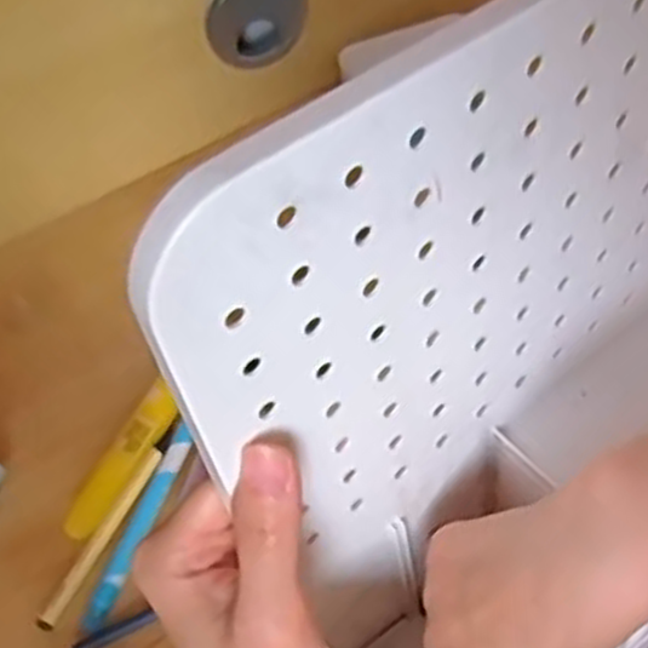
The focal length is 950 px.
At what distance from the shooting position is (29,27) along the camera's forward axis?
55.7 cm

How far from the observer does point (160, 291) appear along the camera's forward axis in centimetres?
22.1

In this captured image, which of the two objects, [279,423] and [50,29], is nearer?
[279,423]

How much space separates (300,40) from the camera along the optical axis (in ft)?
2.085

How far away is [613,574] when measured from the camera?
29.0 cm

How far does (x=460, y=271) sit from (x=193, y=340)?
9.4cm

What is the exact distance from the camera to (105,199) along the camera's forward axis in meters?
0.614

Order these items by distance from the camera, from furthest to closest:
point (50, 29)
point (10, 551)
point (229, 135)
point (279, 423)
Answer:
1. point (229, 135)
2. point (50, 29)
3. point (10, 551)
4. point (279, 423)

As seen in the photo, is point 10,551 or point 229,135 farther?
point 229,135

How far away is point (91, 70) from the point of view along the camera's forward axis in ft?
1.907

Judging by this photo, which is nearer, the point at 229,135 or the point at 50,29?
the point at 50,29

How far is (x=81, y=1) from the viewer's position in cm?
56.0

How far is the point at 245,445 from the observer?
10.64 inches

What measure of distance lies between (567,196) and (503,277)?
3.3 cm

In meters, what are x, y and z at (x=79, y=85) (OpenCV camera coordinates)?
(-0.136, -0.134, 0.584)

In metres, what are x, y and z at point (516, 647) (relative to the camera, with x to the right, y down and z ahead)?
(0.066, 0.112, 0.312)

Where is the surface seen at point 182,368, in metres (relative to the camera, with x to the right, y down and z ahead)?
(-0.034, 0.012, 0.239)

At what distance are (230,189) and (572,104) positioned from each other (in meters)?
0.113

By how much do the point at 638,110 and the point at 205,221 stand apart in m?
0.157

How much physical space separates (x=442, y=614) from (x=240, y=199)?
0.617ft

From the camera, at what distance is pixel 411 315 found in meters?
0.288

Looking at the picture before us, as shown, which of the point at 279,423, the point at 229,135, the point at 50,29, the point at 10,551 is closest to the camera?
the point at 279,423

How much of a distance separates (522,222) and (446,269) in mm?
32
